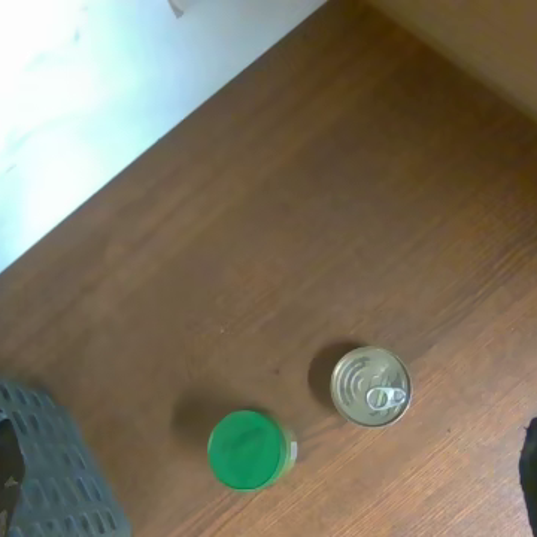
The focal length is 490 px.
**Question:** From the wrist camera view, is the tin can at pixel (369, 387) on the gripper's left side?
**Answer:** Nope

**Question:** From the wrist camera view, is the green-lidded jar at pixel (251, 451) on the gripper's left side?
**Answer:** Yep

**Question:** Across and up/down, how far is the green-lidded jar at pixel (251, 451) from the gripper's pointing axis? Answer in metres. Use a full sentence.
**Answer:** The in-plane displacement from the gripper axis to the green-lidded jar at pixel (251, 451) amounts to 0.02m to the left and 0.24m down.

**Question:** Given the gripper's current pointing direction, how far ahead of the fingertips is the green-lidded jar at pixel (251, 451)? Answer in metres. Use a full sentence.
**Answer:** Ignoring sideways offset, the green-lidded jar at pixel (251, 451) is ahead of the fingertips along the gripper's axis by 0.24m.

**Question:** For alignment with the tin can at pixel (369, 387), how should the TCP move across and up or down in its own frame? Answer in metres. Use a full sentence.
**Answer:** In gripper coordinates, pointing the fingers straight at the tin can at pixel (369, 387) calls for a shift of 0.09m to the right and 0.22m down.

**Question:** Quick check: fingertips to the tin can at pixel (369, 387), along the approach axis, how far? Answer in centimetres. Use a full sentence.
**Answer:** Ignoring sideways offset, the tin can at pixel (369, 387) is ahead of the fingertips along the gripper's axis by 30cm.

